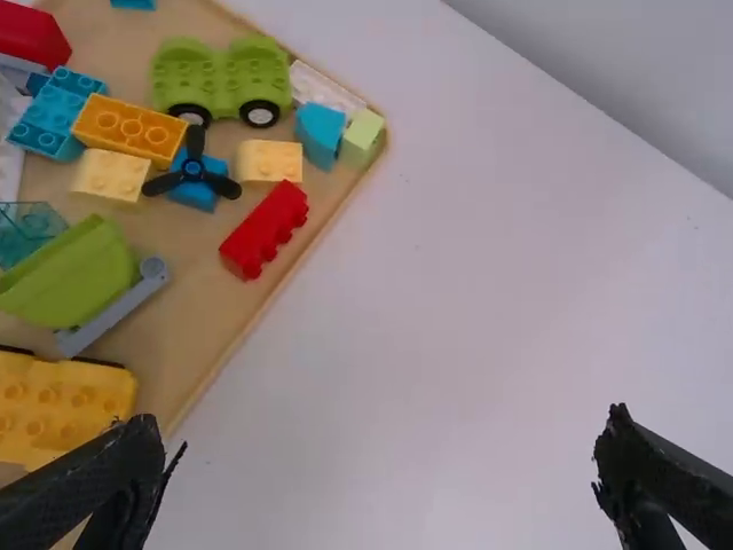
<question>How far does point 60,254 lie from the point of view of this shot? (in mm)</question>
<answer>216 millimetres, roughly.</answer>
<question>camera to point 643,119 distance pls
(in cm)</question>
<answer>Somewhere near 42.6 centimetres.</answer>
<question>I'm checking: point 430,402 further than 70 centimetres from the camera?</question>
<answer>No.</answer>
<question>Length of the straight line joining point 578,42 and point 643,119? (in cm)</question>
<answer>approx 9.8 centimetres</answer>
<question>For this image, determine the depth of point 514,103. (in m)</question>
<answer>Looks like 0.396 metres.</answer>
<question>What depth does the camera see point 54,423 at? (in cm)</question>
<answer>Close to 22.9 centimetres.</answer>
